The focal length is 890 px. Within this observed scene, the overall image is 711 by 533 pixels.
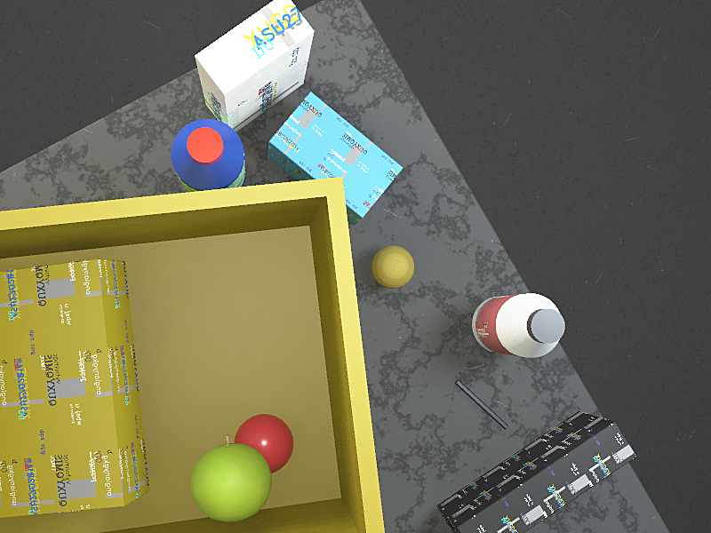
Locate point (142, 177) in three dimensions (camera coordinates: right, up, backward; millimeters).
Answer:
(-211, 88, -881)

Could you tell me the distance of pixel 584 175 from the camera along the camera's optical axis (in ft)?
6.24

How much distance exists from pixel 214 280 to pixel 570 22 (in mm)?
1315

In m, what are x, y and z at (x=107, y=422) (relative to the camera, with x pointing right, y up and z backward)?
(-0.214, -0.134, -0.767)

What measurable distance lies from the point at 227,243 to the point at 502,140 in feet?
3.68

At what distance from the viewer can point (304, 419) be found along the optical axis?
34.75 inches

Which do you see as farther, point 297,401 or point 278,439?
point 297,401

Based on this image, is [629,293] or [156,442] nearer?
[156,442]

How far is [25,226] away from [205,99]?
26.6cm

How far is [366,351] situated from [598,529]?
301 millimetres

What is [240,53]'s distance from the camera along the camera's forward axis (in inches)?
28.71

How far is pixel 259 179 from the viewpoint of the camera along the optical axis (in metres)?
0.89

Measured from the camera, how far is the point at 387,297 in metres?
0.90

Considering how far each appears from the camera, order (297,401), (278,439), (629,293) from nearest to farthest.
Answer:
(278,439), (297,401), (629,293)

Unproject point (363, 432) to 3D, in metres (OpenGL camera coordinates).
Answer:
(0.006, -0.125, -0.672)

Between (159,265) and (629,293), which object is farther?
(629,293)

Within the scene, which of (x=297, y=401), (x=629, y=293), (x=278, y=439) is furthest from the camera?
(x=629, y=293)

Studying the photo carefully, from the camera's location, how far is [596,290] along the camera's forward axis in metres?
1.89

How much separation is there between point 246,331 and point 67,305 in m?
0.18

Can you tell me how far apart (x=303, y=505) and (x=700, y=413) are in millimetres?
1300

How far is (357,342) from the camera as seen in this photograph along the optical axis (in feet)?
2.21

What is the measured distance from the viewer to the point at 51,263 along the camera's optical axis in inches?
34.01

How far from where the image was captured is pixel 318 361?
2.911 feet
